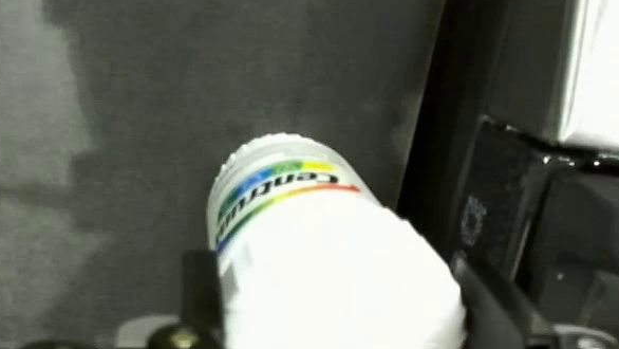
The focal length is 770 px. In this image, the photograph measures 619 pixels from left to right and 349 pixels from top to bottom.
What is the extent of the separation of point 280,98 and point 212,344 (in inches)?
6.13

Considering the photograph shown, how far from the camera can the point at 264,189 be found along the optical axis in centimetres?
20.3

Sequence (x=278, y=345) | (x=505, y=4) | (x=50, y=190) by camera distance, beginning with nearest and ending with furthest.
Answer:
(x=278, y=345)
(x=505, y=4)
(x=50, y=190)

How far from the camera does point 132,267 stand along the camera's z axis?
27.6cm

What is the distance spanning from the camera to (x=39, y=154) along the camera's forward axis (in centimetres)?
26.1

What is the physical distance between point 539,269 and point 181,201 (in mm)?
123

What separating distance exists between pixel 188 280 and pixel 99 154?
0.128 m

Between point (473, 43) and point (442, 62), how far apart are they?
0.022 metres

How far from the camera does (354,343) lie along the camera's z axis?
163 millimetres

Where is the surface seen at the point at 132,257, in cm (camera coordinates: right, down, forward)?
(-6.4, 3.0, 27.5)

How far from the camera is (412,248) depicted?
175 mm

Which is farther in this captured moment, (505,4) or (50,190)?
(50,190)

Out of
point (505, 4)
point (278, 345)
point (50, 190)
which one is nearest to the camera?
point (278, 345)

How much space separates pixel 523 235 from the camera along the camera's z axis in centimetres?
21.4

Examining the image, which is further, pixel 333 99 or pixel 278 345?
pixel 333 99

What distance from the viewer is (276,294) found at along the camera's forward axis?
164 millimetres

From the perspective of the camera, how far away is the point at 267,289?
16.4 cm

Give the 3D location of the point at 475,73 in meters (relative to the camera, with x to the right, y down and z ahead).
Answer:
(0.051, -0.031, 0.253)

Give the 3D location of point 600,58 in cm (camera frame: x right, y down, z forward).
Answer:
(7.1, -2.8, 20.5)

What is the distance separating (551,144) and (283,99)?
0.309 ft

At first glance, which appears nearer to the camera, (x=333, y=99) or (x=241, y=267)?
(x=241, y=267)

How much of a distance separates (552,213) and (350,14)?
97 mm

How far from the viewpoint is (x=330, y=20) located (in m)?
0.263
